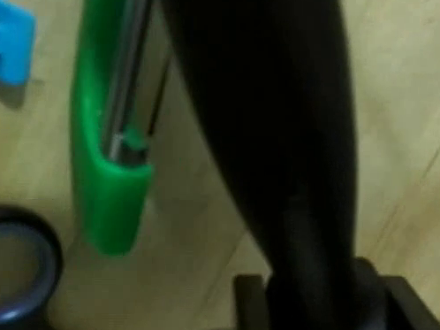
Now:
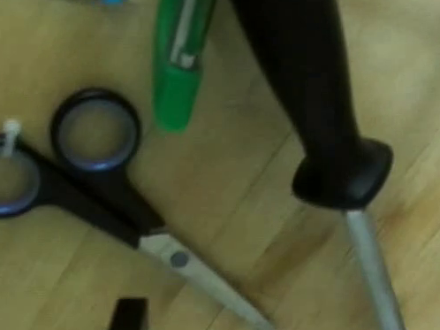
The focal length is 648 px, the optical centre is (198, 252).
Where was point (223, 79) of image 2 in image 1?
[165, 168]
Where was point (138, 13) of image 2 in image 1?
[43, 93]
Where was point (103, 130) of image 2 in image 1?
[7, 263]
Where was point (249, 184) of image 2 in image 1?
[205, 295]
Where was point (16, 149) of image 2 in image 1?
out of view
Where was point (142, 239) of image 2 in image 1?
out of view
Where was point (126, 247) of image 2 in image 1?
out of view
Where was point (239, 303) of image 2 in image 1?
out of view
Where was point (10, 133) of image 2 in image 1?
out of view
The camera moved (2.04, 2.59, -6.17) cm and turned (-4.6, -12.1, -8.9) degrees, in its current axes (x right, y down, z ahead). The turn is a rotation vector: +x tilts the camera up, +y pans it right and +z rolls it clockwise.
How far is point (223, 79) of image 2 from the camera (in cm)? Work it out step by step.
Same point in image 1: (165, 168)
Lens distortion: small
Without the rotation = (165, 168) rotated by (4.6, 12.1, 8.9) degrees = (321, 119)
Parallax in x = 321 - 223 = 98 px
Pixels from centre = 321 - 198 = 123 px
Depth = (focal length · move right - pixels from centre · move ahead) / parallax = (648 · 2.04 - 123 · (-6.17)) / 98 = (1321.92 - (-758.91)) / 98 = 2080.83 / 98 = 21.2 cm
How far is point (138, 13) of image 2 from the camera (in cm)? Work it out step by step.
Same point in image 1: (43, 93)
Lens distortion: small
Without the rotation = (43, 93) rotated by (4.6, 12.1, 8.9) degrees = (211, 29)
Parallax in x = 211 - 138 = 73 px
Pixels from centre = 211 - 198 = 13 px
Depth = (focal length · move right - pixels from centre · move ahead) / parallax = (648 · 2.04 - 13 · (-6.17)) / 73 = (1321.92 - (-80.21)) / 73 = 1402.13 / 73 = 19.2 cm
